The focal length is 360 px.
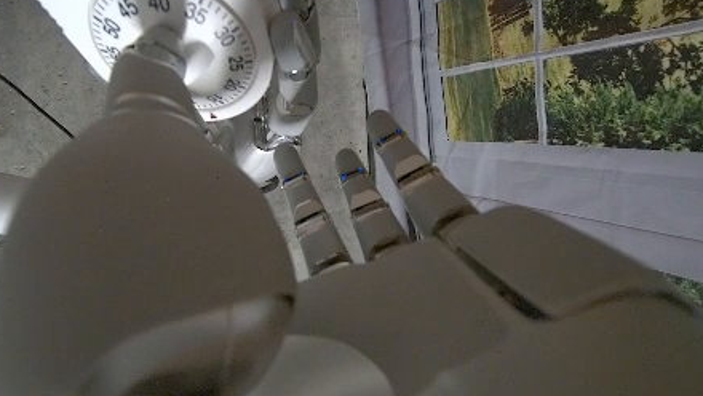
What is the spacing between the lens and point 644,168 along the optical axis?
1.656 ft

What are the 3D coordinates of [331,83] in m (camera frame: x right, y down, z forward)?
(-0.061, -0.295, 0.993)

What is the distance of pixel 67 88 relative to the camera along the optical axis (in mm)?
702

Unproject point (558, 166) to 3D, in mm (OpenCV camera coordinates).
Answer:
(309, -45, 593)

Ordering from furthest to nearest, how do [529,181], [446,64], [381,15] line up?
[381,15]
[446,64]
[529,181]

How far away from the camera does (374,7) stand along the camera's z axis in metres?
0.848

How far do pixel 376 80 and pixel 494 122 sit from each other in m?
0.346

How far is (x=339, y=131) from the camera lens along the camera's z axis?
1031 mm

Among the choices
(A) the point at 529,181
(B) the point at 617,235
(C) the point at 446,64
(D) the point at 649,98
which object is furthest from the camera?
(C) the point at 446,64

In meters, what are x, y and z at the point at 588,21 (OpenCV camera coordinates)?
(0.303, -0.213, 0.505)

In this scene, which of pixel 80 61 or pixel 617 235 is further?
pixel 80 61

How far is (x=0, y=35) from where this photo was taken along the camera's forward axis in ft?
2.066

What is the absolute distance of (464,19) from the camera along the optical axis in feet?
2.152

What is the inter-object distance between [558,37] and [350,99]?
571mm

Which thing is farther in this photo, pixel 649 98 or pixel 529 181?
pixel 529 181

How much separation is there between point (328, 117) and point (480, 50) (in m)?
0.464

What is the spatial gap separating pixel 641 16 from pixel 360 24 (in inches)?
23.05

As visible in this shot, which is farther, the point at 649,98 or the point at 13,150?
the point at 13,150

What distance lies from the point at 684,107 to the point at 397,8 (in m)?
0.516

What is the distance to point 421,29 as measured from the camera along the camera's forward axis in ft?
2.439

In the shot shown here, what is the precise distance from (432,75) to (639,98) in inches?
13.57

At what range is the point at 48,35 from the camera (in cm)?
66.8

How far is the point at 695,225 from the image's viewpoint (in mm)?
483
